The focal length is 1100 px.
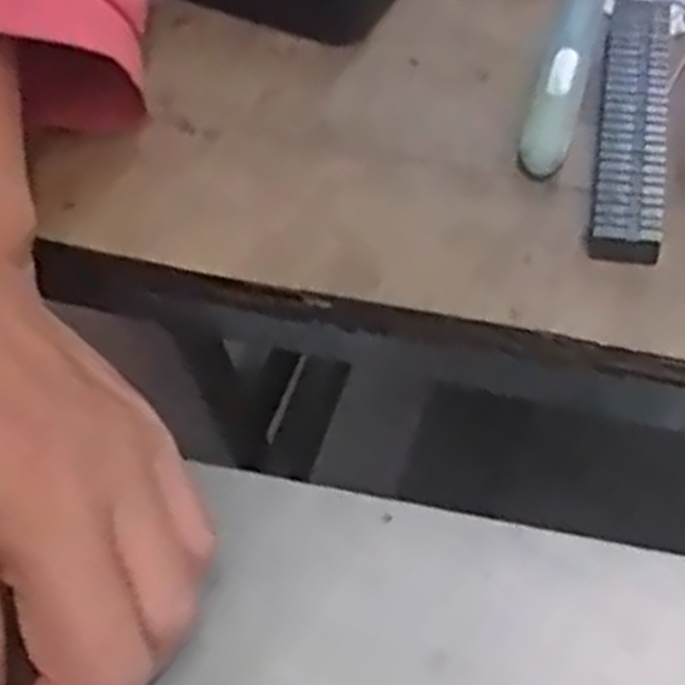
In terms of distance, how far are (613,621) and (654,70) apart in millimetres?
160

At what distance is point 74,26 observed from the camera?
294 mm

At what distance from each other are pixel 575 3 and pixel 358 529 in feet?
0.592

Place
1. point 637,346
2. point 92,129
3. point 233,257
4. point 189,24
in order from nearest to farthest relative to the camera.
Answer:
point 637,346
point 233,257
point 92,129
point 189,24

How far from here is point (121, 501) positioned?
0.240m

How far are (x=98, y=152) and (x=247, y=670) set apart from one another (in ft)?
0.516

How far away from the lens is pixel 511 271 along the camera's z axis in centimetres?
29.1

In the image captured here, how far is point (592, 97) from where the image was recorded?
0.317 m

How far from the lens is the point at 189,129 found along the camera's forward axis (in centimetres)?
33.5

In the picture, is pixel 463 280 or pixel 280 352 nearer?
pixel 463 280

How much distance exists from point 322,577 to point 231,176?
0.118m

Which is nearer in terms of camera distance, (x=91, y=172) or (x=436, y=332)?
(x=436, y=332)

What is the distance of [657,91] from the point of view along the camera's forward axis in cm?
30.9

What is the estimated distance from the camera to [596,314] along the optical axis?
281 mm

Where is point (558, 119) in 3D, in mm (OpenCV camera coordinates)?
(61, -64, 309)

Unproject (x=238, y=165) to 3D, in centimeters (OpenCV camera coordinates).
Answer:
(-2.9, -5.1, 32.2)

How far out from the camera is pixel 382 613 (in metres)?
0.271

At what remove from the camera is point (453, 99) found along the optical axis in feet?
1.104

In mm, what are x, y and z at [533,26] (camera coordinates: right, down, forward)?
(61, -100, 344)

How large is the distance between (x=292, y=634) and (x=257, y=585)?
0.055ft

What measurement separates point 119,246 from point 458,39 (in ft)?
0.415

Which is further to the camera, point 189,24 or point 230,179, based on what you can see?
point 189,24

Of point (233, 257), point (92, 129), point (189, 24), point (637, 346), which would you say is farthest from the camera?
point (189, 24)
